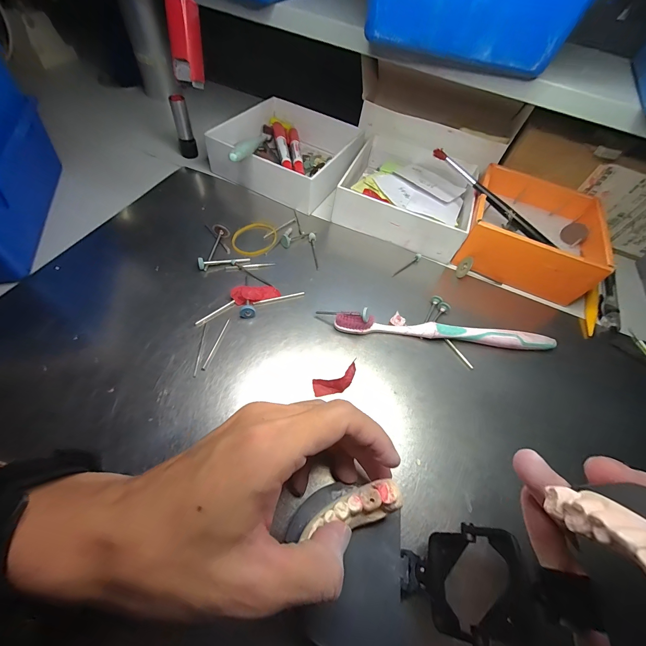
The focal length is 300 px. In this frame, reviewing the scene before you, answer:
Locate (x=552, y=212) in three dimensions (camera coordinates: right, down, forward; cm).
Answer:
(25.3, -12.2, 32.8)

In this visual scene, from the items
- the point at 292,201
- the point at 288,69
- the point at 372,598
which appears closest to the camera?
the point at 372,598

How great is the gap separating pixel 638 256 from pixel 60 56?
2.775ft

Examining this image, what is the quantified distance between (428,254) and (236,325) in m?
0.202

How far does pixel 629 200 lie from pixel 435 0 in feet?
0.919

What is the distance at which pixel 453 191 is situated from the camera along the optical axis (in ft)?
1.090

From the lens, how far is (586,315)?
0.283 meters

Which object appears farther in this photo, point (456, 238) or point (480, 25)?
point (456, 238)

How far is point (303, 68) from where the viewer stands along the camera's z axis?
496 mm

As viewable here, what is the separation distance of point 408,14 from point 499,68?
7.6cm

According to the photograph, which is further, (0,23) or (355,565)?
(0,23)

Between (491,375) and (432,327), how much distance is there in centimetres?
5.8

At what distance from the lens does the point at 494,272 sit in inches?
11.50

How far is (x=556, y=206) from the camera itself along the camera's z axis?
326mm

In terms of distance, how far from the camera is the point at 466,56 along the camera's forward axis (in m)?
0.215

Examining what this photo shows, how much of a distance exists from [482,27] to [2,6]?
615 millimetres

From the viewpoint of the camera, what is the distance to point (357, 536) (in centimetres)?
15.8

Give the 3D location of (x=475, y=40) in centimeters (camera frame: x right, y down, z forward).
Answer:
(10.6, -19.6, 20.7)

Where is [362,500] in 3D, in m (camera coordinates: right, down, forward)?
(0.020, 0.088, 0.147)

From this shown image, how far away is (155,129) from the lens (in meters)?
0.449

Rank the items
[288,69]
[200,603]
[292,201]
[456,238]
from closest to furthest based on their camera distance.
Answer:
[200,603] → [456,238] → [292,201] → [288,69]

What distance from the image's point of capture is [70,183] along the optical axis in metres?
0.329

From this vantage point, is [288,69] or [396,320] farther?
[288,69]
